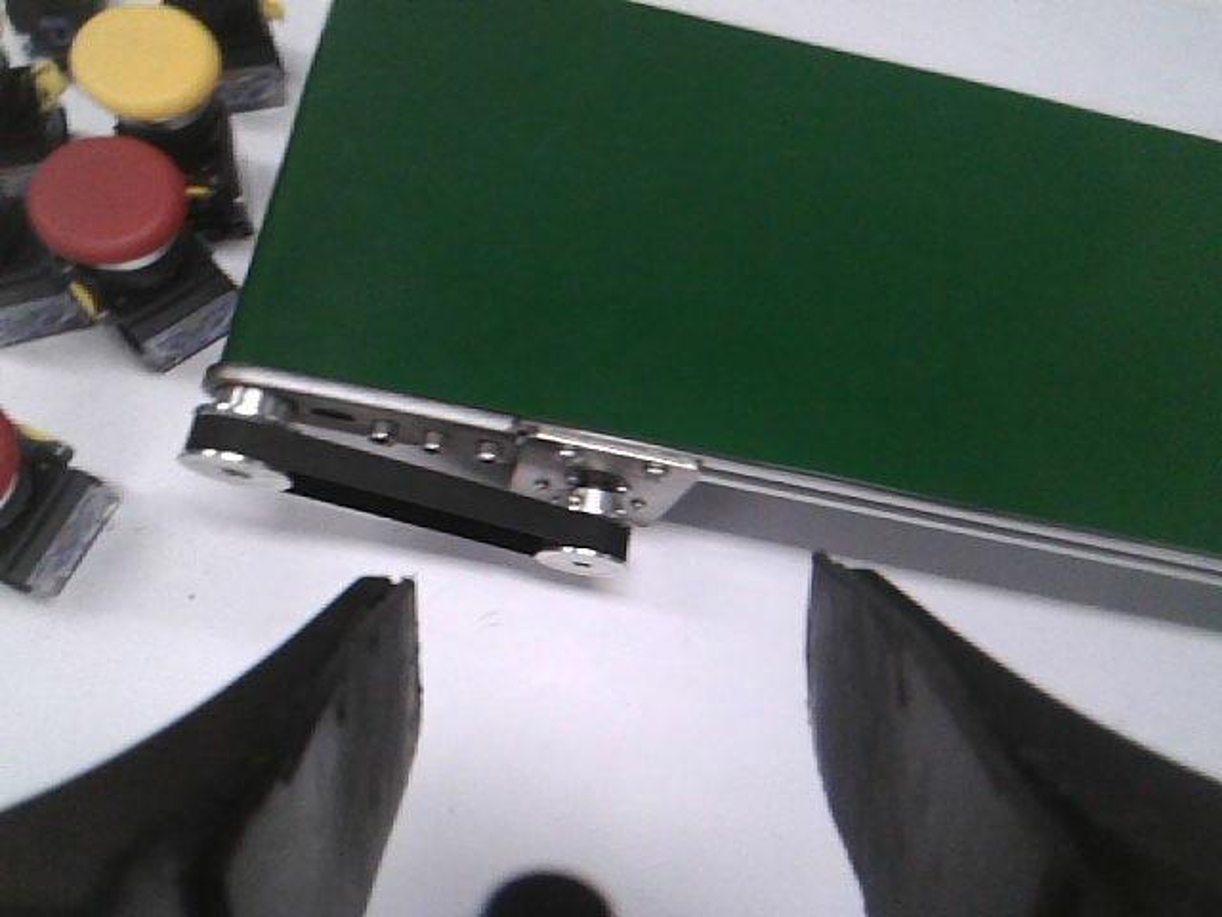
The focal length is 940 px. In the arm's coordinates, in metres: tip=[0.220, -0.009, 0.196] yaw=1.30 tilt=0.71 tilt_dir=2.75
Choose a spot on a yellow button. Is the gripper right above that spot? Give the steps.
Yellow button: pixel (142, 58)
Where the gripper would land: (523, 728)
Gap right in the picture: about -0.120 m
Gap up in the picture: about 0.172 m
Picture right, in the arm's axes = (cos(yaw), sin(yaw)) = (cos(1.30), sin(1.30)) = (0.267, 0.964)
Picture up, in the arm's axes = (-sin(yaw), cos(yaw)) = (-0.964, 0.267)
Move = gap right * picture right + gap up * picture up = -0.120 * (0.267, 0.964) + 0.172 * (-0.964, 0.267) = (-0.198, -0.070) m
New position = tip + move = (0.220, -0.009) + (-0.198, -0.070) = (0.022, -0.079) m
Distance to move = sqrt((-0.198)^2 + (-0.070)^2) = 0.210 m
Lined up (within 0.02 m)? 0.210 >= 0.02, so no
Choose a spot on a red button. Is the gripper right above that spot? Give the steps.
Red button: pixel (107, 195)
Where the gripper would land: (523, 728)
Gap right in the picture: about -0.119 m
Gap up in the picture: about 0.127 m
Picture right, in the arm's axes = (cos(yaw), sin(yaw)) = (cos(1.30), sin(1.30)) = (0.267, 0.964)
Picture up, in the arm's axes = (-sin(yaw), cos(yaw)) = (-0.964, 0.267)
Move = gap right * picture right + gap up * picture up = -0.119 * (0.267, 0.964) + 0.127 * (-0.964, 0.267) = (-0.154, -0.081) m
New position = tip + move = (0.220, -0.009) + (-0.154, -0.081) = (0.066, -0.090) m
Distance to move = sqrt((-0.154)^2 + (-0.081)^2) = 0.174 m
Lined up (within 0.02 m)? 0.174 >= 0.02, so no
